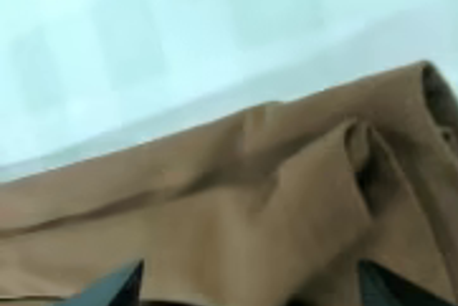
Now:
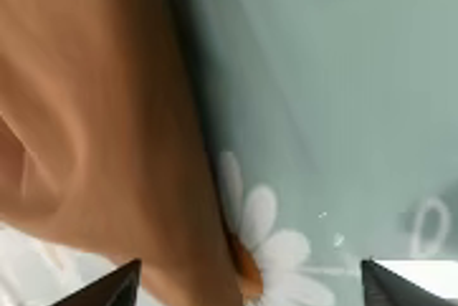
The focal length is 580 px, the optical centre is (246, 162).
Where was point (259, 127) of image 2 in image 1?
out of view
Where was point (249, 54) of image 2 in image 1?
out of view
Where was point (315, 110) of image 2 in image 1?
out of view
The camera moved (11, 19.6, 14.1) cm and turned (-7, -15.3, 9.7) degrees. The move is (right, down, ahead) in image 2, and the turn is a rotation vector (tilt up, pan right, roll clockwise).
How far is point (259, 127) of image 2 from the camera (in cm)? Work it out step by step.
Match in image 1: out of view, so can't triangulate
Depth ~ 20.0 cm
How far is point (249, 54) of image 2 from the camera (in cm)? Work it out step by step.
Match in image 1: out of view, so can't triangulate
Depth ~ 18.5 cm
